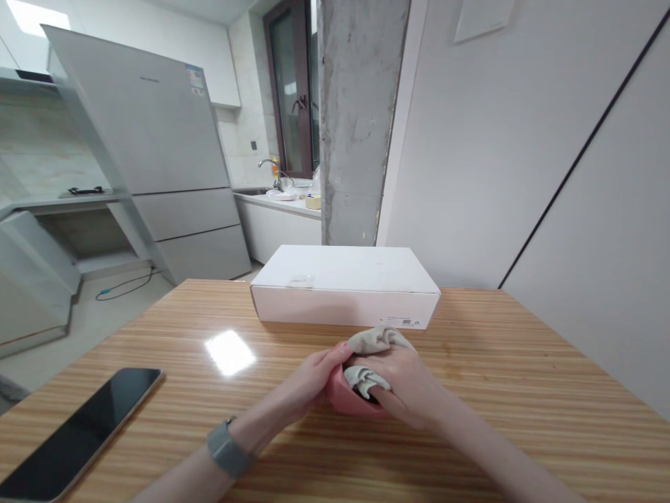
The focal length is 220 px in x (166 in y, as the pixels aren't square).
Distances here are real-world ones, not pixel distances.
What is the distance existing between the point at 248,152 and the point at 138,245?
1.590m

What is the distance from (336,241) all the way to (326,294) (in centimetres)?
50.4

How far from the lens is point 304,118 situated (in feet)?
5.257

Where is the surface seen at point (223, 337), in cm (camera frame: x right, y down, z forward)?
(-22.4, 22.8, 43.3)

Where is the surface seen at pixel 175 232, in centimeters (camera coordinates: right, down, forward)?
(-101.6, -15.9, 134.5)

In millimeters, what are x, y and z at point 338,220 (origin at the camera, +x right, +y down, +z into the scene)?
(11, -153, 823)

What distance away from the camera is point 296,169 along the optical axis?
2.151m

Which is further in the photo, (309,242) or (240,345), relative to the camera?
(309,242)

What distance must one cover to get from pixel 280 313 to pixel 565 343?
0.556 meters

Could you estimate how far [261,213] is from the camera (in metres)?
1.483

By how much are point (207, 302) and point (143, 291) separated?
174.7 cm

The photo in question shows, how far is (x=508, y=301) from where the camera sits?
1.821 ft

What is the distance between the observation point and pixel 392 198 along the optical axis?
704mm

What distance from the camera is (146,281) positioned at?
1.852m

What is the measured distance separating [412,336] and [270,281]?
1.017 feet

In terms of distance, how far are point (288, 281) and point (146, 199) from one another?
1.275 meters

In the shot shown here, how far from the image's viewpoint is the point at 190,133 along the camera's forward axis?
43.48 inches

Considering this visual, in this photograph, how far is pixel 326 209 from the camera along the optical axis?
83.7 centimetres

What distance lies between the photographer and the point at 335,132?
0.660 metres
